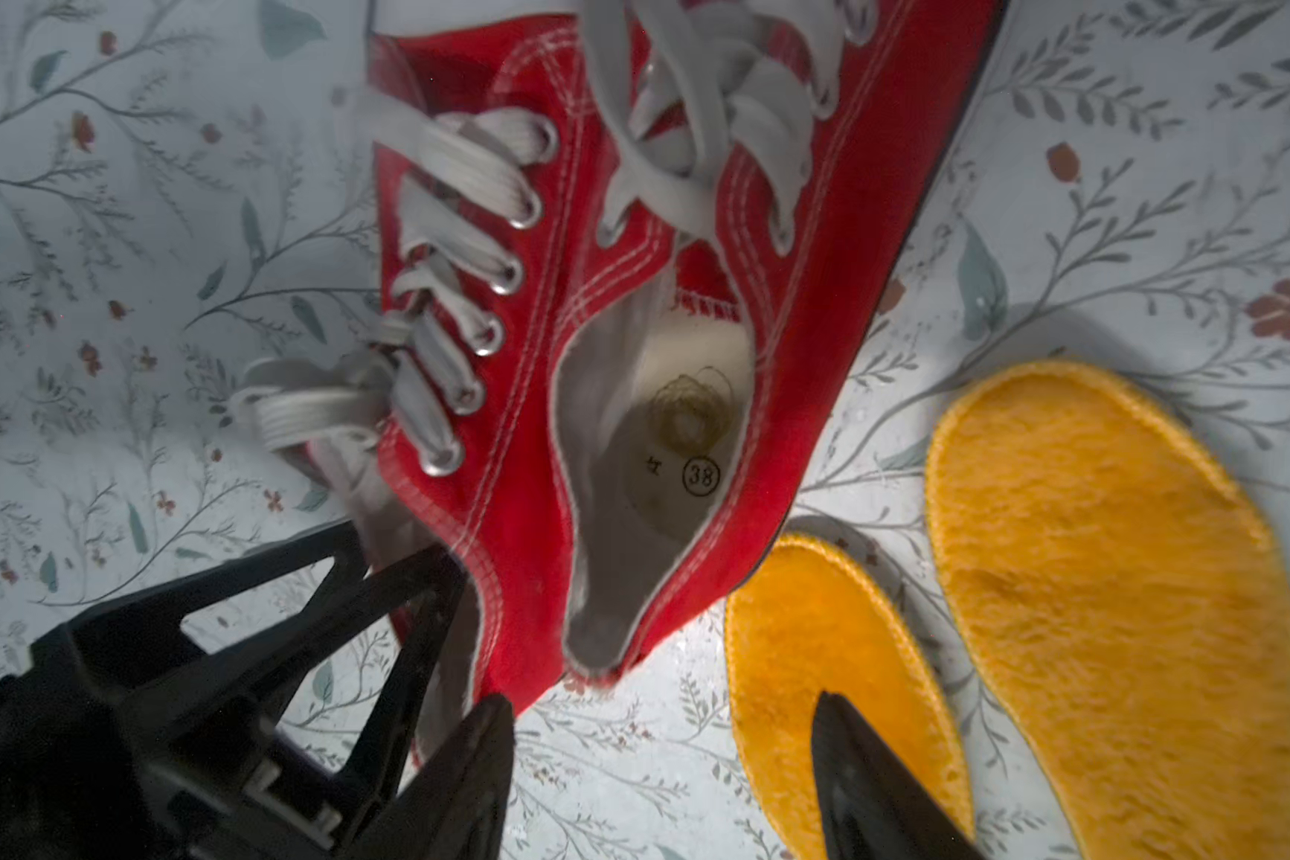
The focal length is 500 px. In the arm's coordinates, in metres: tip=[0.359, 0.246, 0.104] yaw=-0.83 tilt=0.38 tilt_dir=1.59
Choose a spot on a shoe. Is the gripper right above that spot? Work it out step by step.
Shoe: pixel (638, 262)
Where the gripper would land: (722, 592)
Error right in the picture ~ -0.011 m
Error up in the picture ~ 0.079 m
Picture right, in the arm's axes = (cos(yaw), sin(yaw)) = (cos(-0.83), sin(-0.83)) = (0.675, -0.738)
Picture up, in the arm's axes = (-sin(yaw), cos(yaw)) = (0.738, 0.675)
Move = error right * picture right + error up * picture up = -0.011 * (0.675, -0.738) + 0.079 * (0.738, 0.675) = (0.051, 0.061) m
Target = tip + move = (0.359, 0.246) + (0.051, 0.061) = (0.410, 0.307) m
Distance to move = sqrt(0.051**2 + 0.061**2) = 0.080 m
Lined up (within 0.02 m)? 0.080 >= 0.02, so no
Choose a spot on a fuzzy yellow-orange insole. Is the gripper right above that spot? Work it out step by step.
Fuzzy yellow-orange insole: pixel (1114, 581)
Where the gripper would land: (722, 592)
Error right in the picture ~ 0.109 m
Error up in the picture ~ 0.001 m
Picture right, in the arm's axes = (cos(yaw), sin(yaw)) = (cos(-0.83), sin(-0.83)) = (0.675, -0.738)
Picture up, in the arm's axes = (-sin(yaw), cos(yaw)) = (0.738, 0.675)
Move = error right * picture right + error up * picture up = 0.109 * (0.675, -0.738) + 0.001 * (0.738, 0.675) = (0.074, -0.080) m
Target = tip + move = (0.359, 0.246) + (0.074, -0.080) = (0.433, 0.166) m
Distance to move = sqrt(0.074**2 + (-0.080)**2) = 0.109 m
Lined up (within 0.02 m)? 0.109 >= 0.02, so no
